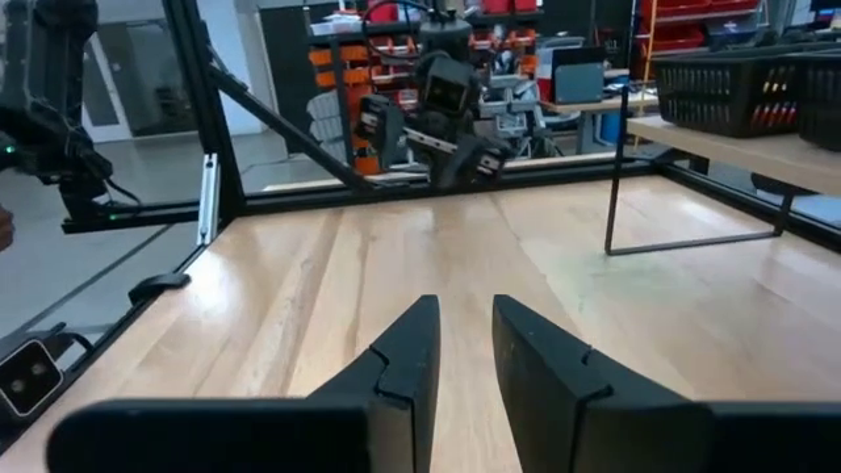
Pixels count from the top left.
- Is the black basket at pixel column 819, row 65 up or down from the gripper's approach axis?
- For pointing at the black basket at pixel column 819, row 65, the required vertical shift in the gripper's frame is up.
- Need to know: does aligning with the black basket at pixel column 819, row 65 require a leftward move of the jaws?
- No.
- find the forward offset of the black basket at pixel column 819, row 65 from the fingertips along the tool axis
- The axial distance from the jaws to the black basket at pixel column 819, row 65 is 17.5 centimetres.
